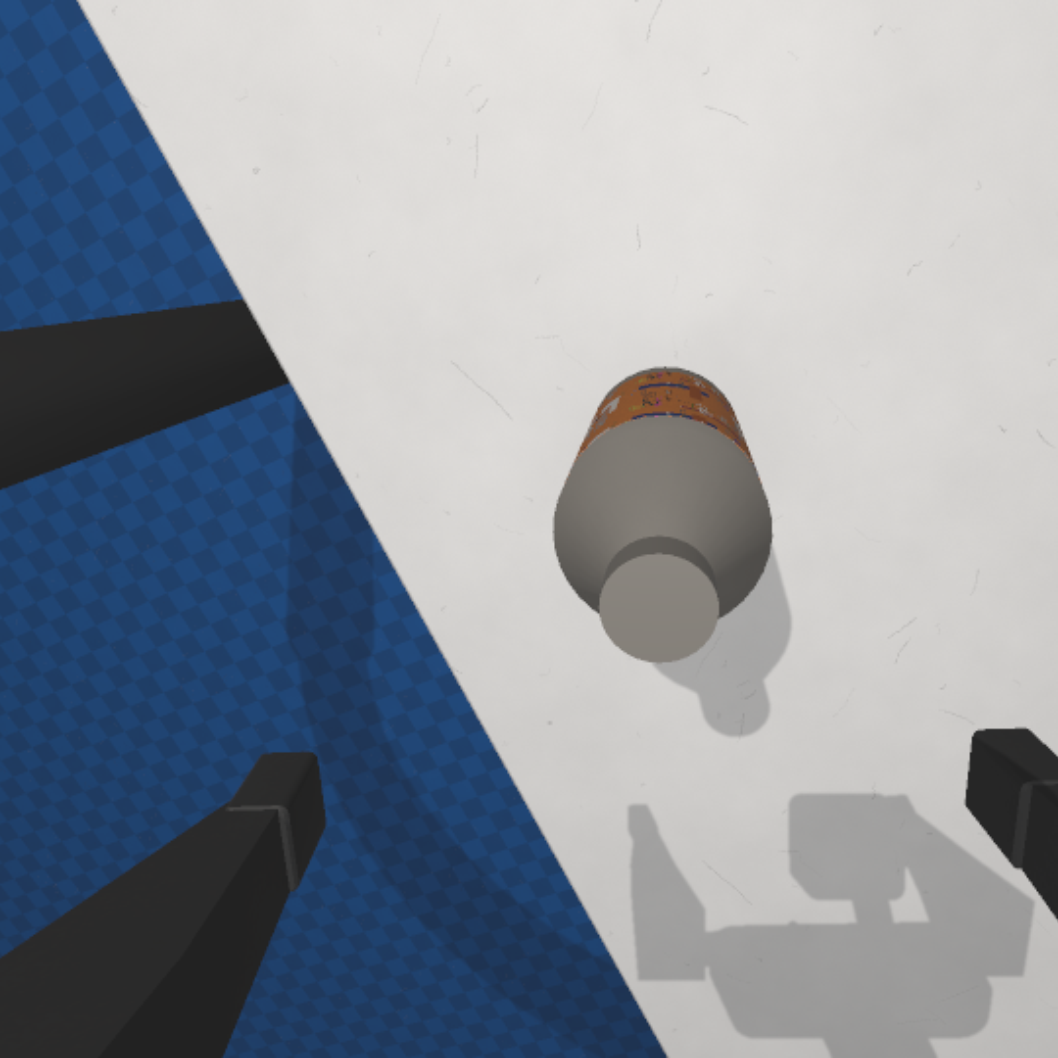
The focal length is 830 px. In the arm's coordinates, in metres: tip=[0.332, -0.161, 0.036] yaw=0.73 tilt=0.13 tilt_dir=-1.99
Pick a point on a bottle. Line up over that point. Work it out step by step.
Bottle: pixel (663, 504)
Going straight down, the gripper lands at: (653, 592)
Gap right in the picture ~ 0.001 m
Gap up in the picture ~ 0.014 m
Picture right, in the arm's axes = (cos(yaw), sin(yaw)) = (cos(0.73), sin(0.73)) = (0.745, 0.667)
Picture up, in the arm's axes = (-sin(yaw), cos(yaw)) = (-0.667, 0.745)
Move = gap right * picture right + gap up * picture up = 0.001 * (0.745, 0.667) + 0.014 * (-0.667, 0.745) = (-0.009, 0.011) m
Target = tip + move = (0.332, -0.161) + (-0.009, 0.011) = (0.323, -0.150) m
Length of the move = sqrt((-0.009)**2 + 0.011**2) = 0.014 m
Lined up to begin with (within 0.02 m)? 0.014 < 0.02, so yes
